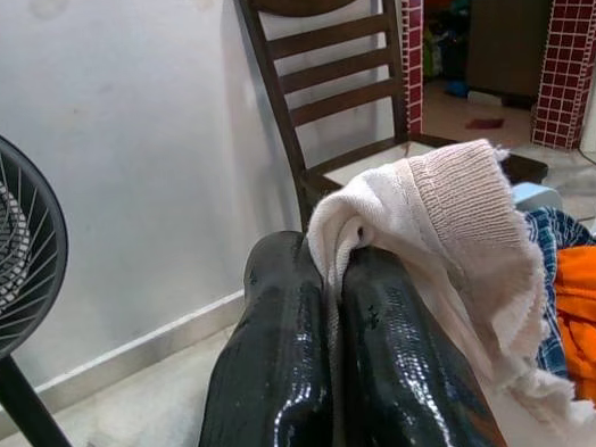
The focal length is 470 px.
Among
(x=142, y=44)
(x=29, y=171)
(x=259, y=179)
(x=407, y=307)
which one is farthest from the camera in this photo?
(x=259, y=179)

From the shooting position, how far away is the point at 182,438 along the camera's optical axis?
0.959 m

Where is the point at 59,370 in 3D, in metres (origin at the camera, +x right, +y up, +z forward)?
(-0.544, -0.335, 1.022)

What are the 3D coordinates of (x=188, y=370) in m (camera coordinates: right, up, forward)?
(-0.273, -0.364, 1.115)

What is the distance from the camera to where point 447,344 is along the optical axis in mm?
62

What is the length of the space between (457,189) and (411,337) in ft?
0.104

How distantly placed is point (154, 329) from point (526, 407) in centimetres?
111.7

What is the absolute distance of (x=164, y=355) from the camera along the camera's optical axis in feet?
3.746

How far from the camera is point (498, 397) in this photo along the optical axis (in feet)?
0.329

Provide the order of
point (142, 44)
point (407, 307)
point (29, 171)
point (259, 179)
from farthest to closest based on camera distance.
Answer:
point (259, 179) > point (142, 44) > point (29, 171) > point (407, 307)

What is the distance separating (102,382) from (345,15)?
105.2cm

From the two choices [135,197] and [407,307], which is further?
[135,197]

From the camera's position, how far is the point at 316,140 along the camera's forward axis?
1.172 metres

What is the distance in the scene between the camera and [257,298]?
7.2 cm

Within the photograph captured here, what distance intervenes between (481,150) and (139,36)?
0.943m

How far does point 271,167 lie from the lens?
1.139 metres

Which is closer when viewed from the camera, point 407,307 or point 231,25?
point 407,307

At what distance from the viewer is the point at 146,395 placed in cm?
106.6

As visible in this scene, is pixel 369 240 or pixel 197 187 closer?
pixel 369 240

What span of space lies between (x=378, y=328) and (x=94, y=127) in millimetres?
951

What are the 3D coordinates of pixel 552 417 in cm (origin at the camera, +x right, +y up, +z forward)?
(6.0, -4.6, 10.6)

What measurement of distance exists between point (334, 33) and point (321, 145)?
27.1 centimetres

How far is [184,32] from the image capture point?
0.925 meters
